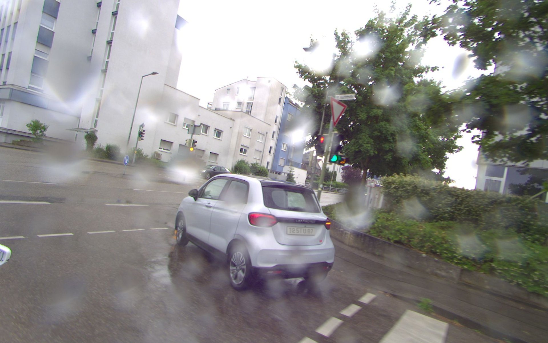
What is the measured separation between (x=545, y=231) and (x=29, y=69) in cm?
3641

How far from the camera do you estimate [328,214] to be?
445 cm

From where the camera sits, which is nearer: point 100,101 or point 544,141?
point 544,141

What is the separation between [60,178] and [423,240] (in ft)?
46.4

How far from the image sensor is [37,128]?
23819 mm

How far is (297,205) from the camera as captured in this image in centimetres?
385

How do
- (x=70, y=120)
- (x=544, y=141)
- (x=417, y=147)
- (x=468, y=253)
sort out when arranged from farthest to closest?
(x=70, y=120)
(x=417, y=147)
(x=544, y=141)
(x=468, y=253)

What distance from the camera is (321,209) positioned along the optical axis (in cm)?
442

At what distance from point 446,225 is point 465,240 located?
1434 millimetres

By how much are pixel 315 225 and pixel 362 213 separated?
18.0 ft

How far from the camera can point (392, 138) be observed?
42.4 feet

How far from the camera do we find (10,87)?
82.2 ft

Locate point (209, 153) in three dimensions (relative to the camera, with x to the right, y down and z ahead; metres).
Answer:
(-9.12, -3.38, 39.33)

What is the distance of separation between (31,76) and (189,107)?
15004 millimetres

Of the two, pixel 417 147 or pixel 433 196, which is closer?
pixel 433 196

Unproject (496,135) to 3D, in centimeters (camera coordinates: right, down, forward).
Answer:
(546, -104, 696)

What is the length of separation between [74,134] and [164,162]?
9299 mm

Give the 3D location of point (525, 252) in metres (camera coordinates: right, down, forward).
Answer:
(4.84, 1.36, 5.45)

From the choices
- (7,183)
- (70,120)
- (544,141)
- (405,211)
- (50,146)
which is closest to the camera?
(544,141)

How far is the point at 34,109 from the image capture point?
26.8 m

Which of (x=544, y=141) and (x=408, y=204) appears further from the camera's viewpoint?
(x=408, y=204)

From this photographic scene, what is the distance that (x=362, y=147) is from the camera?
12497 millimetres

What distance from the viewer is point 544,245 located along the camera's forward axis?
612 centimetres
